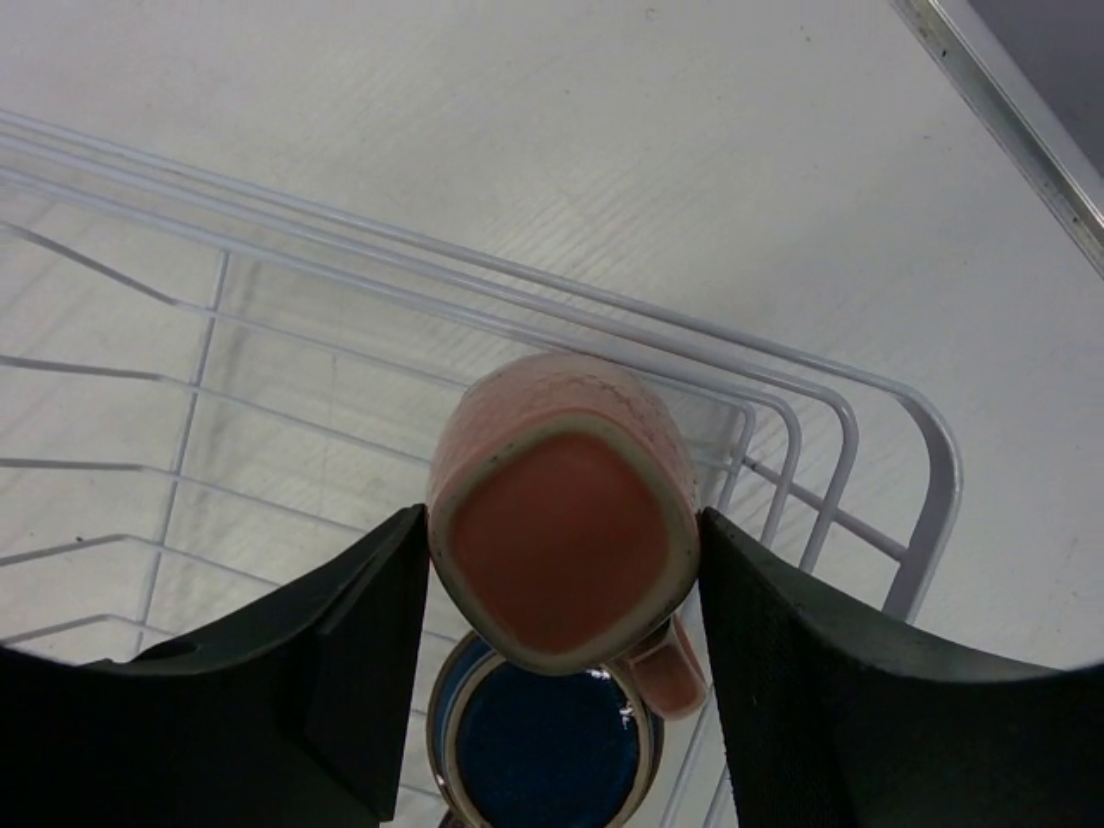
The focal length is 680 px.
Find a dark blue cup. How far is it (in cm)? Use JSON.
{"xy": [552, 759], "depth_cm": 14.9}
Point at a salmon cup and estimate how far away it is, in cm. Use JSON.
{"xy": [561, 518], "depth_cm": 11.9}
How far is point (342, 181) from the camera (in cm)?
24.5
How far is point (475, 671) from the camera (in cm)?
15.3
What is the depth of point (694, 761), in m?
0.258
